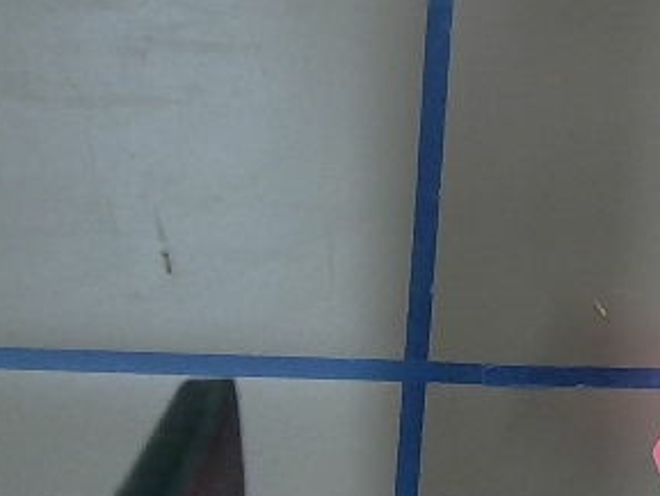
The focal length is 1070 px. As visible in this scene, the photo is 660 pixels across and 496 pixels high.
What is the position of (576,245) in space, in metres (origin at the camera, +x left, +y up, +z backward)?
(-0.100, 0.000, -0.428)

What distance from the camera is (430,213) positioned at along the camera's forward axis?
1.403ft

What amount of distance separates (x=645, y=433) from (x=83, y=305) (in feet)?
0.789

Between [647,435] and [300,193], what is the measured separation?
0.183m

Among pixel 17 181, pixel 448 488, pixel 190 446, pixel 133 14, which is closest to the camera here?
pixel 190 446

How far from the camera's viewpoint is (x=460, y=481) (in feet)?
1.546

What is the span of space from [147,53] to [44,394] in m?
0.151

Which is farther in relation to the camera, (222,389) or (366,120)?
(366,120)

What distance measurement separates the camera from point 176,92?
417 millimetres

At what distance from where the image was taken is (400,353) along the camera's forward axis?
1.480 feet

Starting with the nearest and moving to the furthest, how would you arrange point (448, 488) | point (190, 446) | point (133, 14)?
point (190, 446) → point (133, 14) → point (448, 488)

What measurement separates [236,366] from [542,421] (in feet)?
0.430

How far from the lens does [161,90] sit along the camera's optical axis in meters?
0.417

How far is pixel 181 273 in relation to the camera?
445mm

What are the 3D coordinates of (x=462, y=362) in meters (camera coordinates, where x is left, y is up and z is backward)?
(-0.055, -0.048, -0.451)

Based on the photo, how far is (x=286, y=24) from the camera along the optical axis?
404 millimetres

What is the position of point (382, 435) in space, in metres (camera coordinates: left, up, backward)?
(-0.023, -0.079, -0.466)

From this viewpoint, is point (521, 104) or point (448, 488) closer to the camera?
point (521, 104)

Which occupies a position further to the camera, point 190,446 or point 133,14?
point 133,14

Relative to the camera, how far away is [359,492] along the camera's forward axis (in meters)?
0.477

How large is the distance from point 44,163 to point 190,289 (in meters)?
0.075

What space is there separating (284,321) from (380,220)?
0.059 meters

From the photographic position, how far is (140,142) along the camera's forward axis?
16.75 inches
